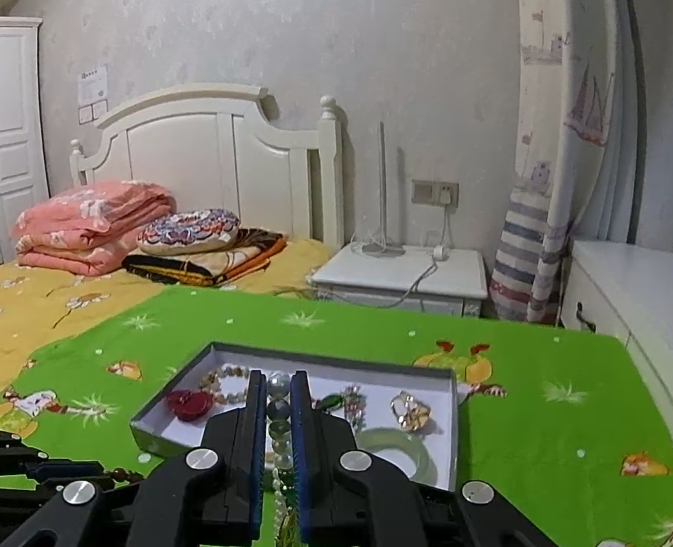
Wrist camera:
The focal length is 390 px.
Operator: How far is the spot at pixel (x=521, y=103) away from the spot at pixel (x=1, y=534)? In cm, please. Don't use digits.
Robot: one hundred thirty-three centimetres
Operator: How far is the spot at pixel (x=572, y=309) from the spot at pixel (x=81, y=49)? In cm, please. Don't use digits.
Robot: two hundred fifty-seven centimetres
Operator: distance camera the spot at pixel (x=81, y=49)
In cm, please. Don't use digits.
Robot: one hundred sixty-five centimetres
